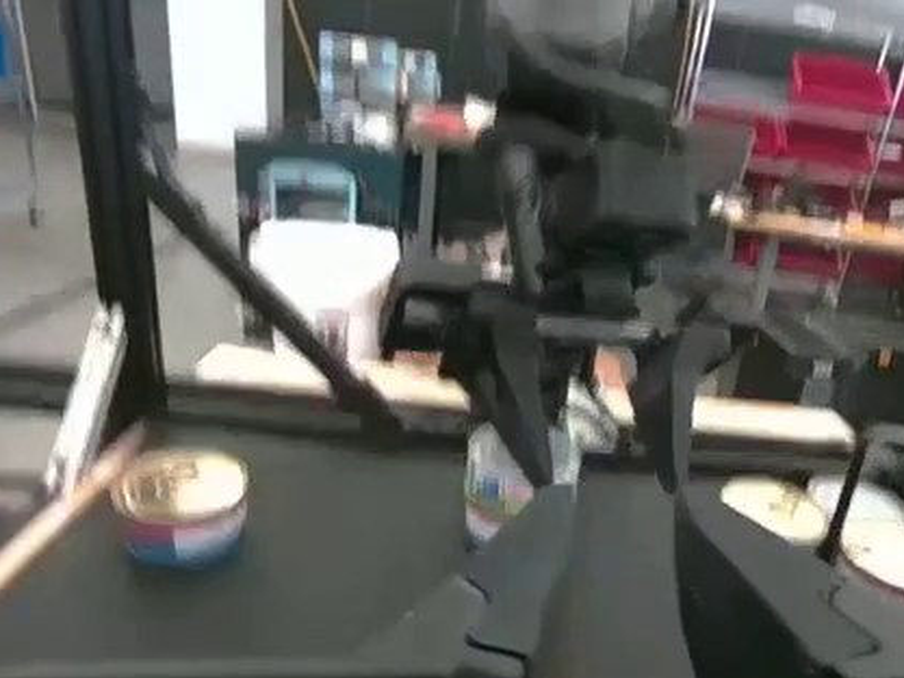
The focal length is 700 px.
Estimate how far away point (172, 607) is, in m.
0.436
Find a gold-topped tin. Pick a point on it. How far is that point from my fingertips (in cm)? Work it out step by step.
Where the fingertips would meet: at (619, 512), depth ≈ 10.9 cm
Gold-topped tin: at (183, 486), depth ≈ 48.5 cm
Forward = object depth - fingertip depth = 48.5 - 10.9 = 37.6 cm
Right of the fingertips ≈ -26.6 cm
Down from the fingertips ≈ 4.6 cm
Distance = sqrt(forward^2 + right^2 + down^2) = sqrt(37.6^2 + (-26.6)^2 + 4.6^2) = 46.3 cm
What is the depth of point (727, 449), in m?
0.702
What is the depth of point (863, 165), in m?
3.672
